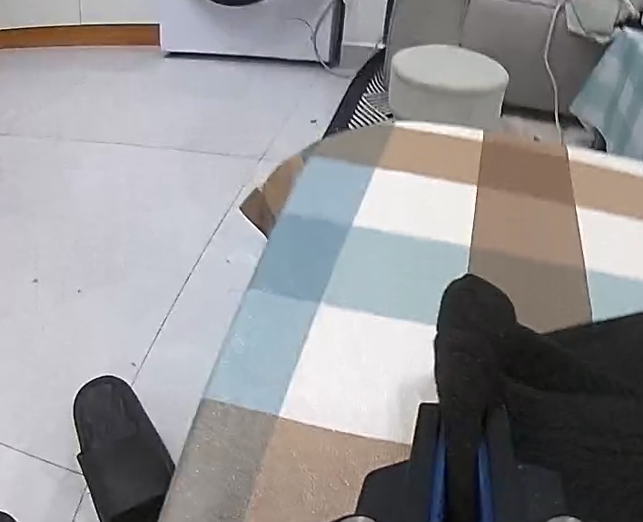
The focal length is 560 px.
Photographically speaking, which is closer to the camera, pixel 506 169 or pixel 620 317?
pixel 620 317

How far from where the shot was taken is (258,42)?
195.7 cm

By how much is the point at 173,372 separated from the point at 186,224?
419 mm

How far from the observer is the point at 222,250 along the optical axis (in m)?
1.181

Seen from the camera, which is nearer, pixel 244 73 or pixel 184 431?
pixel 184 431

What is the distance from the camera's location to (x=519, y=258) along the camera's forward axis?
320 mm

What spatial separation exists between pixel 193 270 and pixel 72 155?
66.4cm

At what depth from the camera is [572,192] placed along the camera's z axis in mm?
381

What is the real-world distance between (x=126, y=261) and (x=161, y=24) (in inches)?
49.88

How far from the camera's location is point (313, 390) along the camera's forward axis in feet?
0.811

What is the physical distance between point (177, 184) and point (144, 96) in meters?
0.596

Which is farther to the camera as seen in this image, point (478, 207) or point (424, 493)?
point (478, 207)

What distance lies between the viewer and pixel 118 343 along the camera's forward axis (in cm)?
96.8

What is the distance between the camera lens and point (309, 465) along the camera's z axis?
218mm

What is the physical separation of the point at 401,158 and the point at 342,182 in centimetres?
5.7

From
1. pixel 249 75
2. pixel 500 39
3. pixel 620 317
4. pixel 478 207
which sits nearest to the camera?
pixel 620 317

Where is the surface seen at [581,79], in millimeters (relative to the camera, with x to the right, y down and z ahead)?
(755, -558, 1501)

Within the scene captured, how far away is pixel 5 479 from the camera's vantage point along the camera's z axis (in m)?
0.732

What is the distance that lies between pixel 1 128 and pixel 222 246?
107.9 centimetres

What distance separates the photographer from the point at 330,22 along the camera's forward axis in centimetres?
186.7

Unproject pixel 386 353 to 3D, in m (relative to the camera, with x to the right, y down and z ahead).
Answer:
(0.030, 0.044, 0.264)

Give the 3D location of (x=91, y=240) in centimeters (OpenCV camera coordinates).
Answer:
(-52.3, -4.9, 119.5)

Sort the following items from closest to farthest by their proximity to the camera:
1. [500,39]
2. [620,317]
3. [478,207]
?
[620,317] → [478,207] → [500,39]
